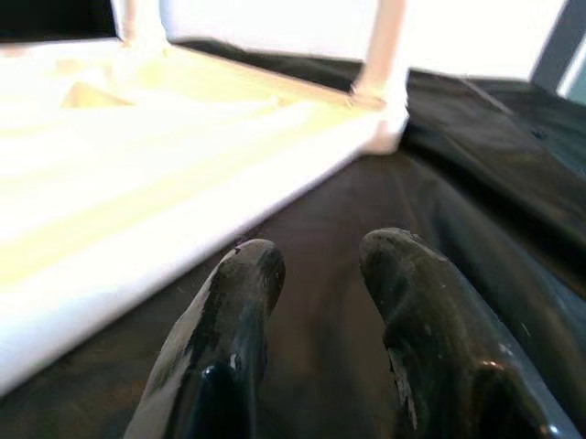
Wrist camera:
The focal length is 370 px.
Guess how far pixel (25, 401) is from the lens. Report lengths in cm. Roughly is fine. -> Looks like 12 cm.
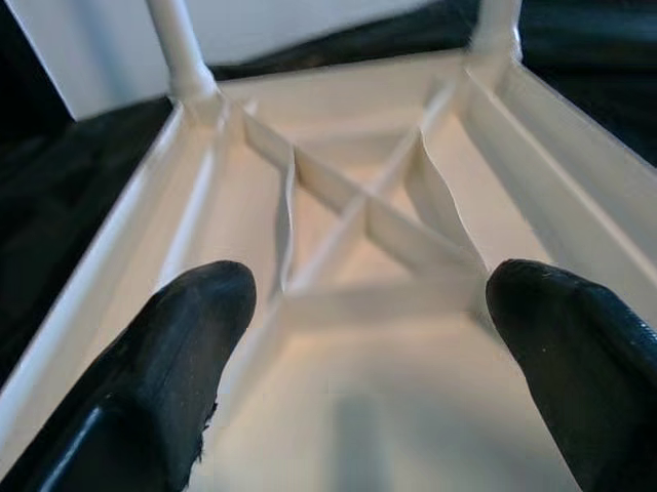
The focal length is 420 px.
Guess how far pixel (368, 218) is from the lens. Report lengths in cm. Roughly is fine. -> Looks like 21 cm.
